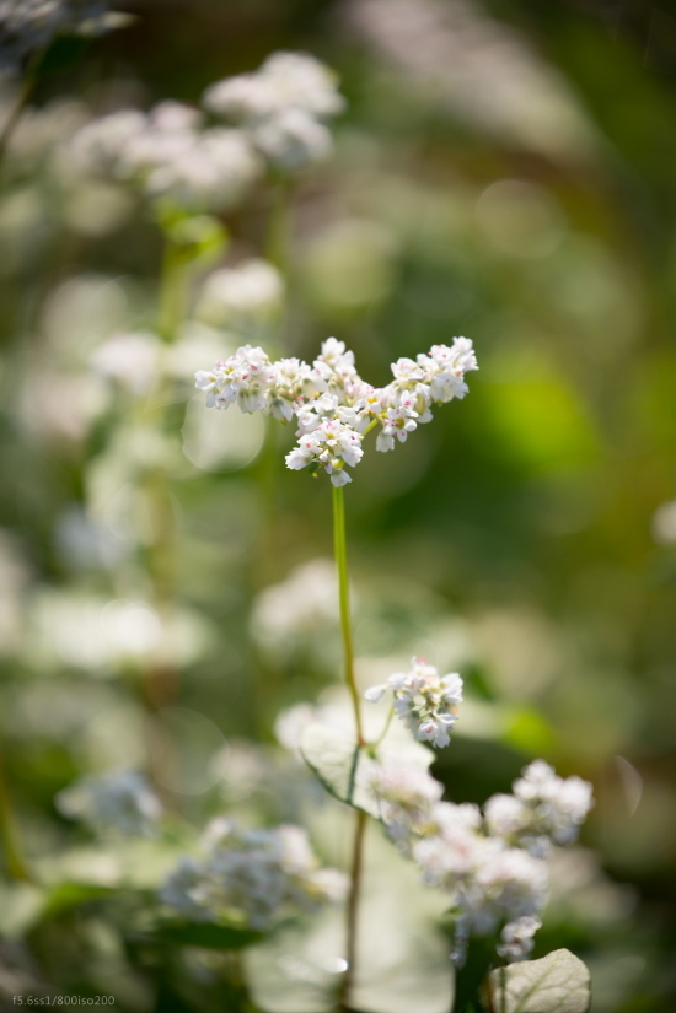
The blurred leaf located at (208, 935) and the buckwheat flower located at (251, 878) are 0.9 inches apart.
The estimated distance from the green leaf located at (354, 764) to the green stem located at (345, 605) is 1.3 inches.
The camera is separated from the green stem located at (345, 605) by 9.5 inches.
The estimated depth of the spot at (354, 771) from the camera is 9.7 inches.
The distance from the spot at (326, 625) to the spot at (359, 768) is 5.3 inches.
